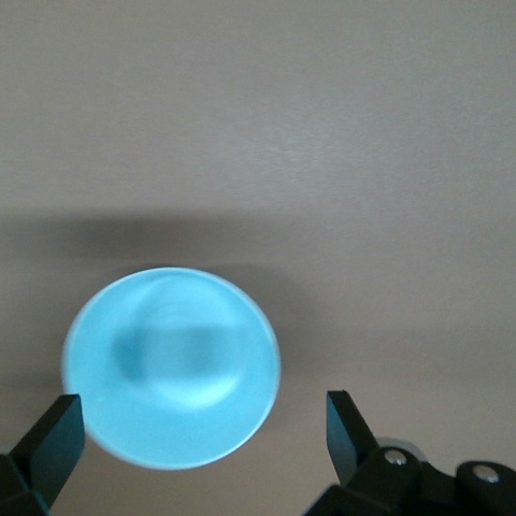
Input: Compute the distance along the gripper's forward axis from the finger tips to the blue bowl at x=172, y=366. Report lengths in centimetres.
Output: 11.8 cm
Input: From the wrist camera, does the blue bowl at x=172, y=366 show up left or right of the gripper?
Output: left
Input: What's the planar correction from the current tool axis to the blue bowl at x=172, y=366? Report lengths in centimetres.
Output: left 3.0 cm and down 2.7 cm
